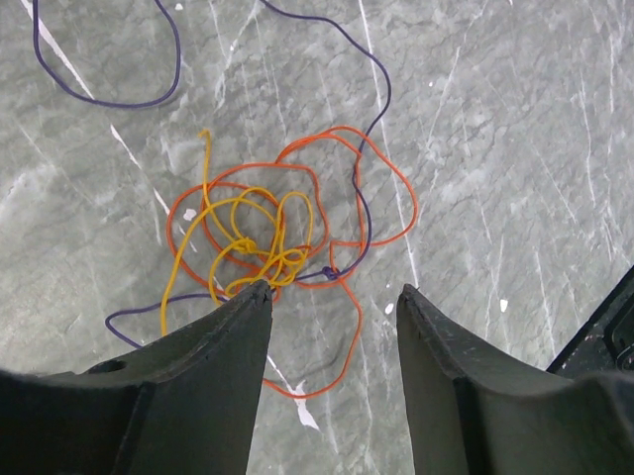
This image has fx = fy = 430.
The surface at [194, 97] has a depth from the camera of 0.25 metres.
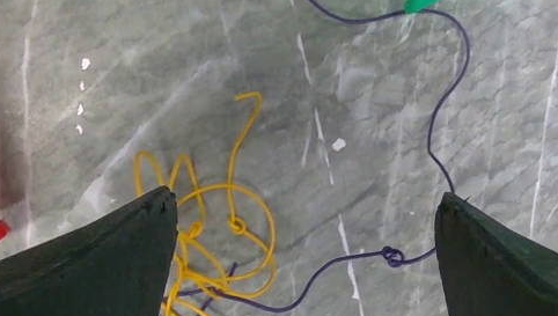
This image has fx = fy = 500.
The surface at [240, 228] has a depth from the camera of 0.25 metres.
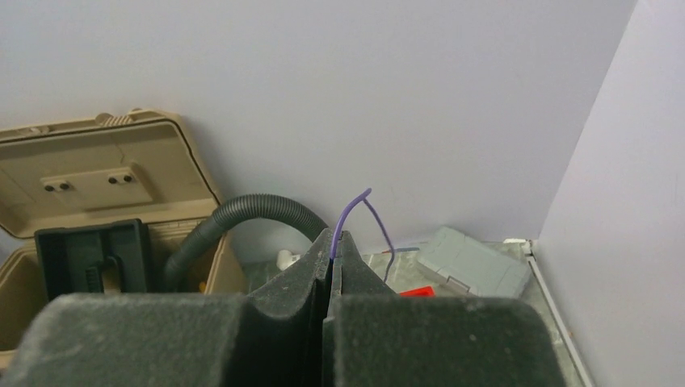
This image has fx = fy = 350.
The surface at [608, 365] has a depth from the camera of 0.55 metres.
